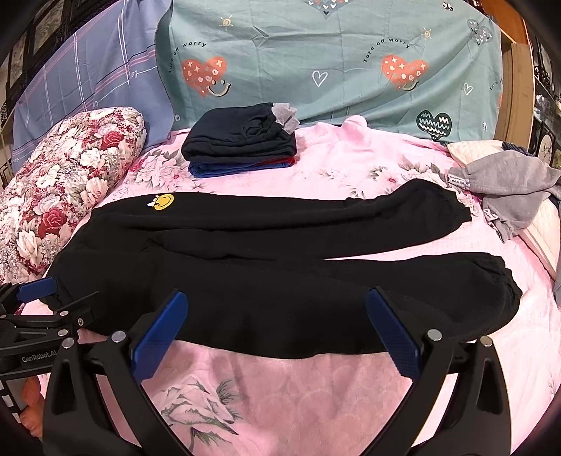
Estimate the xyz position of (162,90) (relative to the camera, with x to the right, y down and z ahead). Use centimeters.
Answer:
(-33.6, -40.4, 47.0)

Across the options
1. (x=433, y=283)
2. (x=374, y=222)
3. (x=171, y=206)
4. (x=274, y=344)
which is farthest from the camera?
(x=171, y=206)

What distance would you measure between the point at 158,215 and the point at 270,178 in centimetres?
21.5

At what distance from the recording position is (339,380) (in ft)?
0.48

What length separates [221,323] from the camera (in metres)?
0.18

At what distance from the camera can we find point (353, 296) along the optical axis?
18.3 cm

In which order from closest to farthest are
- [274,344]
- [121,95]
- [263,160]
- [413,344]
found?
[413,344]
[274,344]
[263,160]
[121,95]

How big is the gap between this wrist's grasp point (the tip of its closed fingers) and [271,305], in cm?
6.9

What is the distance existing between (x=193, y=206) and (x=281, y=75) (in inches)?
17.28

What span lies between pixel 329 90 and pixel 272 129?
29.4 centimetres

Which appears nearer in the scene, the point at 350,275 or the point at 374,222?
the point at 350,275

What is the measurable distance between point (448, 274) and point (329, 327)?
0.19 m

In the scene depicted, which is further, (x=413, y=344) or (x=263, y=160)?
(x=263, y=160)

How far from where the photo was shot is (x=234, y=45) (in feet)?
1.42

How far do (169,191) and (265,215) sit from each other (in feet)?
0.73

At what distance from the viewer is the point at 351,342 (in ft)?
0.55

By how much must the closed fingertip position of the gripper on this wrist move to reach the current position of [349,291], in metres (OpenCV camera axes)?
(0.065, 0.021, 0.058)

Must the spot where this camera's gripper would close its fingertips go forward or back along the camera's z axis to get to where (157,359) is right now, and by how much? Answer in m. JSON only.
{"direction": "back", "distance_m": 0.059}

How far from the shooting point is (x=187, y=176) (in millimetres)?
433

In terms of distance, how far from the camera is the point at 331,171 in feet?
1.36

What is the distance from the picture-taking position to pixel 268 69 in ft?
1.57

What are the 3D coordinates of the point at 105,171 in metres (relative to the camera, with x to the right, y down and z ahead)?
(-0.428, -0.142, 0.398)

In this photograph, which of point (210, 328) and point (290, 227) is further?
point (290, 227)

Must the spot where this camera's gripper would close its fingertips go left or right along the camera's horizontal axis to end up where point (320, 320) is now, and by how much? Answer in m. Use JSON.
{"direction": "right", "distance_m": 0.037}

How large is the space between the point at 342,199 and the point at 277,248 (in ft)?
0.50

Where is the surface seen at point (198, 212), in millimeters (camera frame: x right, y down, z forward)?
(-123, -25, 323)

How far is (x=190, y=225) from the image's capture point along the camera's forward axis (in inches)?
11.63
